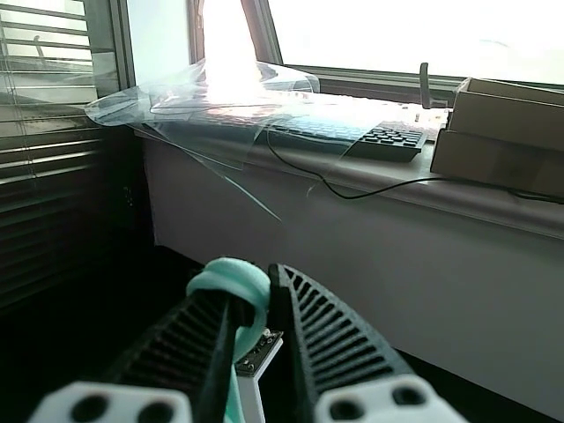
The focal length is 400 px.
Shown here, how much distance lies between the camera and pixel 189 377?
0.282 ft

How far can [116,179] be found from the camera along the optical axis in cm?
70.3

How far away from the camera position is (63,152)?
2.057 ft

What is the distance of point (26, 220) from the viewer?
611 mm

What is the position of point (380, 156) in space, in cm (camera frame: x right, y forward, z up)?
(10.8, 48.4, 6.8)

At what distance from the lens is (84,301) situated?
0.636m

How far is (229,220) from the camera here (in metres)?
0.617

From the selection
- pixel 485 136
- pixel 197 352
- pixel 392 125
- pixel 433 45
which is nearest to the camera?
pixel 197 352

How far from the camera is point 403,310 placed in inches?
19.71

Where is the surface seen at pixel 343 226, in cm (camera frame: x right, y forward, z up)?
(6.5, 50.3, -1.9)

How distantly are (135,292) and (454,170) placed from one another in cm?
52.6

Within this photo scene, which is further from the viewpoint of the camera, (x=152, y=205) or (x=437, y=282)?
(x=152, y=205)

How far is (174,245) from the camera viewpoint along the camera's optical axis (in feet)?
2.377

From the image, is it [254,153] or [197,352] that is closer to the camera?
[197,352]

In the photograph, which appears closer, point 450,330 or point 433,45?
point 450,330

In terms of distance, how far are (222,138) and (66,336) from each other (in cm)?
35.5

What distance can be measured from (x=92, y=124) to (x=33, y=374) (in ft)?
1.238

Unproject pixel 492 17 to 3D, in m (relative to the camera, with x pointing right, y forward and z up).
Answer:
(0.402, 0.798, 0.390)

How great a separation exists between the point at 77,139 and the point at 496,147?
59.9cm

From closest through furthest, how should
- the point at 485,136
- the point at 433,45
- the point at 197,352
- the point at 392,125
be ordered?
the point at 197,352, the point at 485,136, the point at 392,125, the point at 433,45

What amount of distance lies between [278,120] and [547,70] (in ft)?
1.985

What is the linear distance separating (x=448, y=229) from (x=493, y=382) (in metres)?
0.199

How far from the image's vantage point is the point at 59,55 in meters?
0.586
